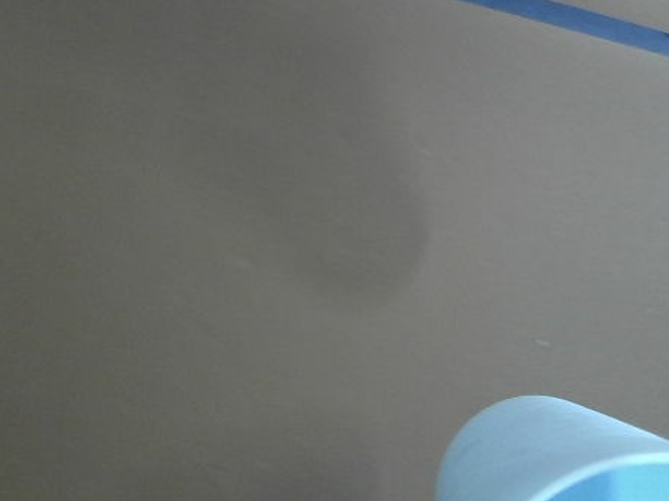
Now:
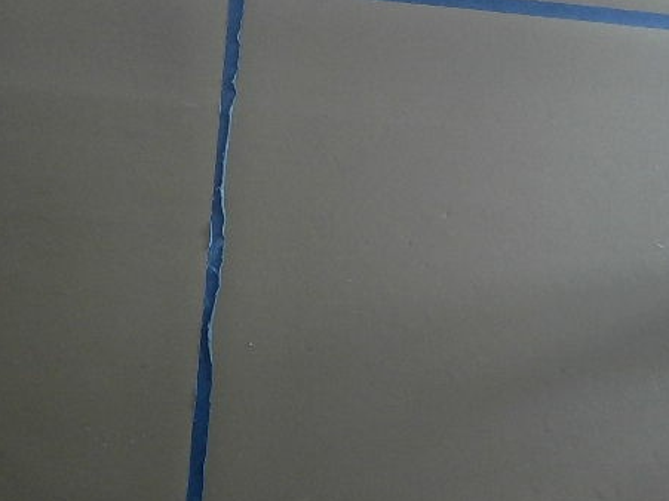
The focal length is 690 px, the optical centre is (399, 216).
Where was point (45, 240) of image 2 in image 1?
out of view
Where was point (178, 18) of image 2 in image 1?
out of view
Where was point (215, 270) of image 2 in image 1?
out of view
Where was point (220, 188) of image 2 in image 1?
out of view
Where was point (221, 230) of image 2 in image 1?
out of view
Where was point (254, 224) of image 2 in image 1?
out of view
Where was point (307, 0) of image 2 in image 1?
out of view
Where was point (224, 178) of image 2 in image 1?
out of view
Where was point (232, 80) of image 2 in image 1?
out of view
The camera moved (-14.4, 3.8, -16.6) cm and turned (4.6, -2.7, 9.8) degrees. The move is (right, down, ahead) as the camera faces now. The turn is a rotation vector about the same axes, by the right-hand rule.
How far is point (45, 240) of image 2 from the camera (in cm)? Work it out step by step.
In image 1: out of view, so can't triangulate
Estimated depth ~ 42.0 cm
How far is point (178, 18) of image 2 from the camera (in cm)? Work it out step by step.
In image 1: out of view, so can't triangulate
Estimated depth ~ 42.5 cm
